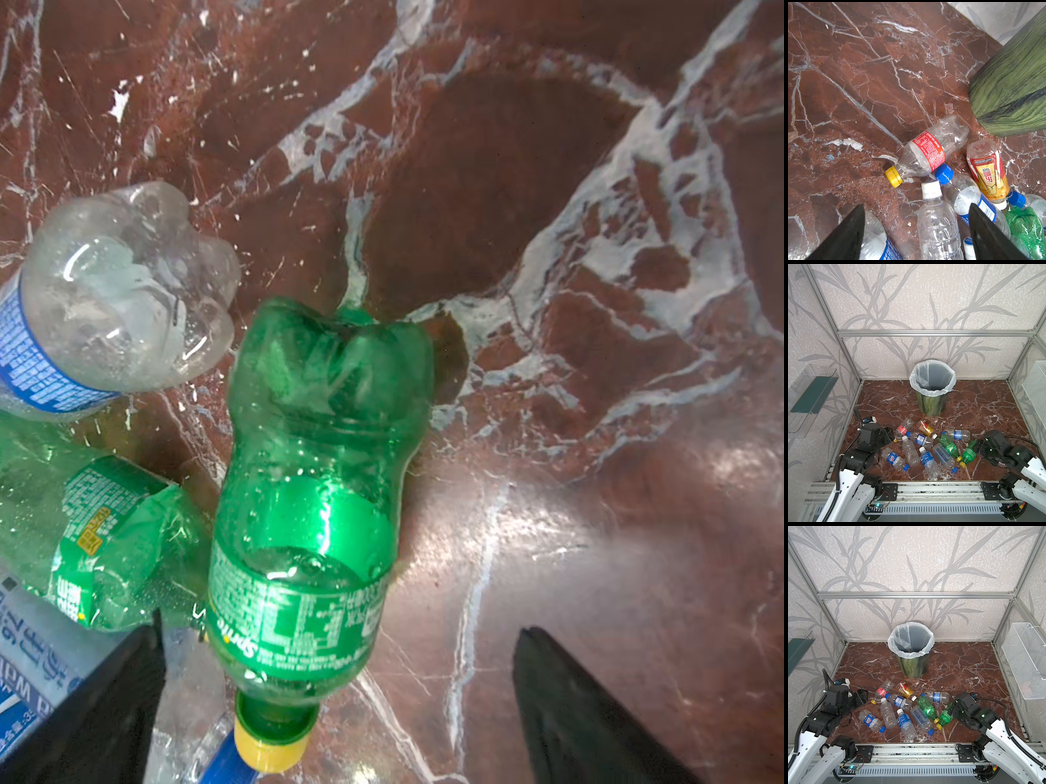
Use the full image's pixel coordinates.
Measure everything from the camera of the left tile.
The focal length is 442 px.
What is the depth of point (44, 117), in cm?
21.0
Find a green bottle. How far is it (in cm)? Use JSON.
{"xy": [304, 517], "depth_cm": 12.2}
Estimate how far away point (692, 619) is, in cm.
13.7
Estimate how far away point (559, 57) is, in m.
0.13
